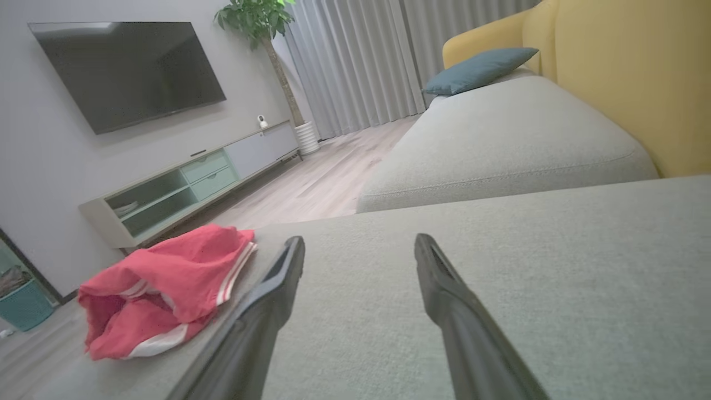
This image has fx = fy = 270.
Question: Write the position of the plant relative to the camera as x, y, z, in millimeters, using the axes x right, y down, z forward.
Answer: (-1043, -2180, 2857)

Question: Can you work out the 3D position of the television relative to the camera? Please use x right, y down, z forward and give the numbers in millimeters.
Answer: (-1728, -1206, 2036)

